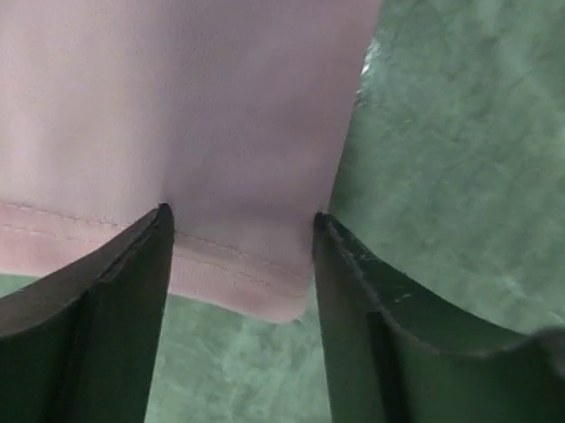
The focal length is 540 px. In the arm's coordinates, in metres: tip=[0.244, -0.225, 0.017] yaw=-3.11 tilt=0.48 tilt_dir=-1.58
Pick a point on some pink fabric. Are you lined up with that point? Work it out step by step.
Pink fabric: at (90, 26)
Spot straight below the gripper: (242, 219)
Error right in the picture ≈ -0.036 m
Error up in the picture ≈ 0.053 m
Picture right, in the arm's axes = (cos(yaw), sin(yaw)) = (cos(-3.11), sin(-3.11)) = (-1.000, -0.032)
Picture up, in the arm's axes = (-sin(yaw), cos(yaw)) = (0.032, -1.000)
Move = error right × picture right + error up × picture up = -0.036 × (-1.000, -0.032) + 0.053 × (0.032, -1.000) = (0.038, -0.052) m
New position = tip + move = (0.244, -0.225) + (0.038, -0.052) = (0.282, -0.277) m
Length of the move = √(0.038² + (-0.052)²) = 0.064 m
Lined up (within 0.02 m)? 0.064 ≥ 0.02, so no
